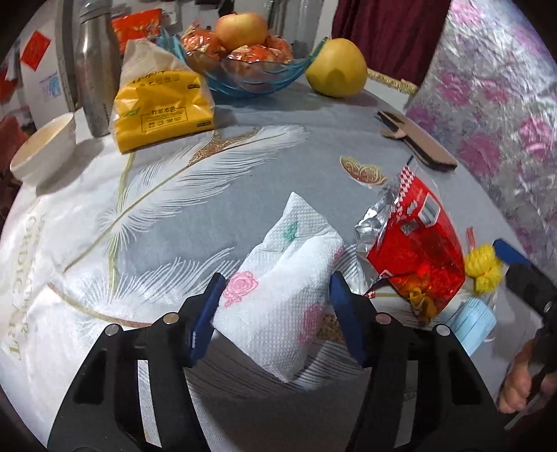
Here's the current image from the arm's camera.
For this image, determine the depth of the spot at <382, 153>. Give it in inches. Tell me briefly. Somewhere near 10.1 in.
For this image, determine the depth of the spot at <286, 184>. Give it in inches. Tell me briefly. Somewhere near 7.4 in.
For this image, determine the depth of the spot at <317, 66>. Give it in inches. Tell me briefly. Somewhere near 12.5 in.
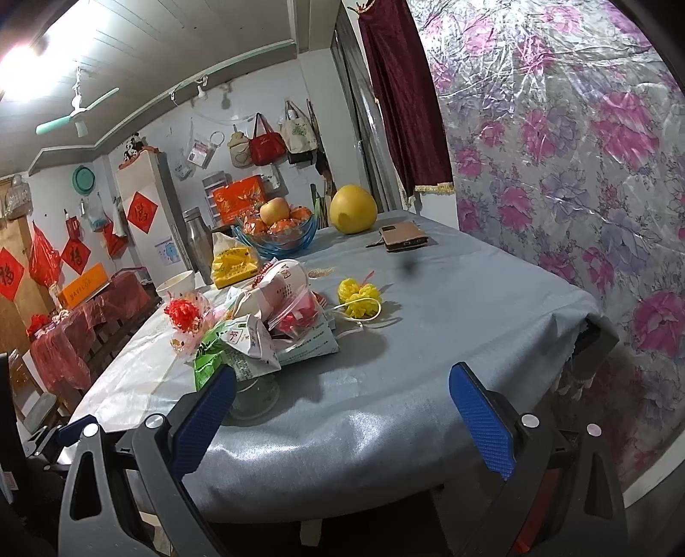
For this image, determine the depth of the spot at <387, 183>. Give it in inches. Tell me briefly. Somewhere near 89.9 in.
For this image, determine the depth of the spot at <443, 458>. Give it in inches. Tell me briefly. Somewhere near 5.3 in.
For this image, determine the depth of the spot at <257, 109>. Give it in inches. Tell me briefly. Somewhere near 78.8 in.
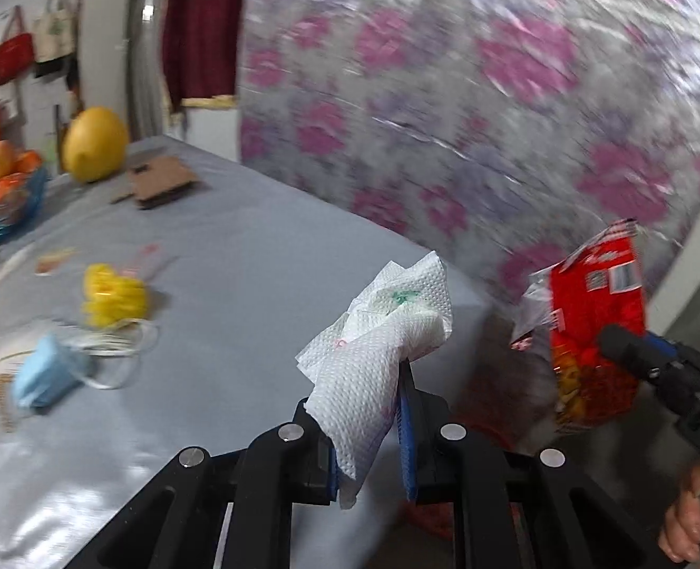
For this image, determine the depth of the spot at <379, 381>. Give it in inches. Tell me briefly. Somewhere near 3.7 in.
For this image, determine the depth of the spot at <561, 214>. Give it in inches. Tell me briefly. Somewhere near 12.3 in.
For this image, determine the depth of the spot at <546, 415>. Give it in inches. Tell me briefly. Somewhere near 17.2 in.
